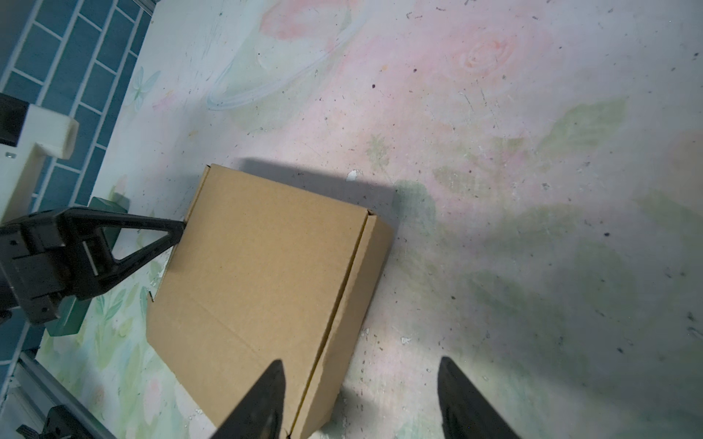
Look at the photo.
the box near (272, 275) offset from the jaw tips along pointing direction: 9.3 cm
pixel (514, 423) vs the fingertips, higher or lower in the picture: lower
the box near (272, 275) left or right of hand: left
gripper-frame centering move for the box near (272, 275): left 6.3 cm; down 2.7 cm
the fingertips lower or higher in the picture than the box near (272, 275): lower
